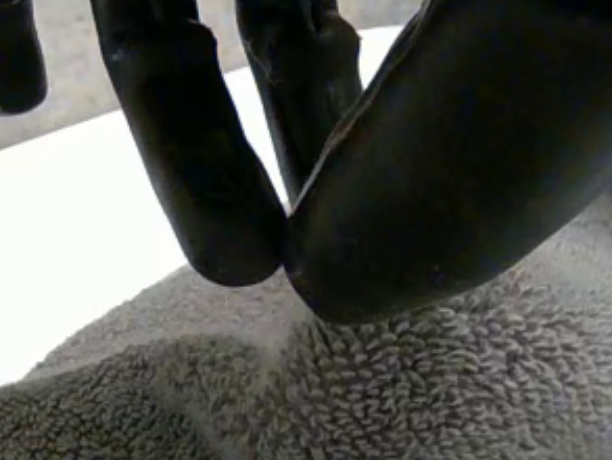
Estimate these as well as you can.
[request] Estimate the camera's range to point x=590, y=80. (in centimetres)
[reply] Maybe 7.1 centimetres.
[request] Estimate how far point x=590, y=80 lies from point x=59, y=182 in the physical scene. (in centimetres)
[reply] roughly 52.5 centimetres
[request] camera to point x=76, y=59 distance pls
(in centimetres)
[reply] That's 74.4 centimetres.
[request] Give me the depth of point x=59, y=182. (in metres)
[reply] Somewhere near 0.559 metres.
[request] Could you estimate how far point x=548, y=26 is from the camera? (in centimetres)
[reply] Point x=548, y=26 sits about 7.0 centimetres away.
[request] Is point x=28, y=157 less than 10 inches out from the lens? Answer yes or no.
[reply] no
